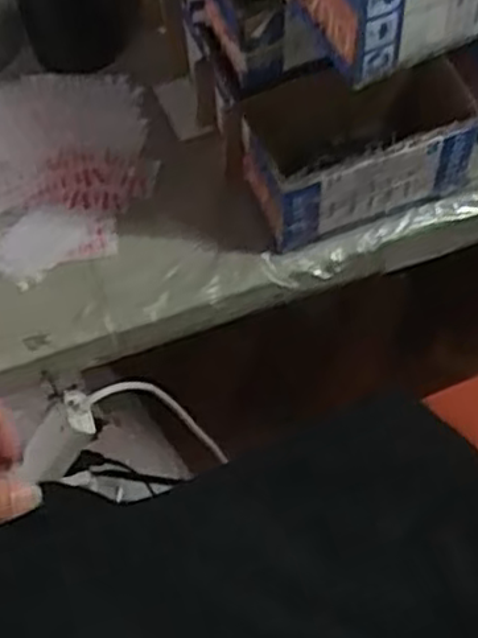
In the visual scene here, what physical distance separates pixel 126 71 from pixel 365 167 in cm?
26.2

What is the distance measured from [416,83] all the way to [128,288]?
0.266m

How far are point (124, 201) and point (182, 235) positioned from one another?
6.2 centimetres

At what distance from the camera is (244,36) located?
1.881 ft

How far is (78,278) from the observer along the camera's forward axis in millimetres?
651

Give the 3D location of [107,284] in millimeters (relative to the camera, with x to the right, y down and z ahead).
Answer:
(-98, -25, 642)

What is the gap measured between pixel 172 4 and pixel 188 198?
0.167 m

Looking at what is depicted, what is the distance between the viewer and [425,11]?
47.9 centimetres

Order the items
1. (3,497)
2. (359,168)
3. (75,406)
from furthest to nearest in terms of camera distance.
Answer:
(75,406), (359,168), (3,497)

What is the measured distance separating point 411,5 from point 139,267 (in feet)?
0.912

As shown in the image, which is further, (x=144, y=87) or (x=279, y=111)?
(x=144, y=87)

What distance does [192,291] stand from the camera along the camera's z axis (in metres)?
0.646

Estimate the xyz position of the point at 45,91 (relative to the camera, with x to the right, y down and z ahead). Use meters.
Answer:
(-0.161, -0.188, 0.740)

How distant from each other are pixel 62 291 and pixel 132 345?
65mm

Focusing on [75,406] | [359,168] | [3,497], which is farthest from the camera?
[75,406]

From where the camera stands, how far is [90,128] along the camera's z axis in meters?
0.714

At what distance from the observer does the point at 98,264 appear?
65.8cm

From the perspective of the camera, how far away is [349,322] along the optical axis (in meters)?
1.040

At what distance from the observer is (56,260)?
0.661 meters

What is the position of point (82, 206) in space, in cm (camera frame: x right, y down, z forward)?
(-12.3, -8.7, 68.8)

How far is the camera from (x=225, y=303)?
0.646 metres

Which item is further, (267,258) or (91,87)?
(91,87)

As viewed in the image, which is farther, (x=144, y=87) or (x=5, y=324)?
(x=144, y=87)
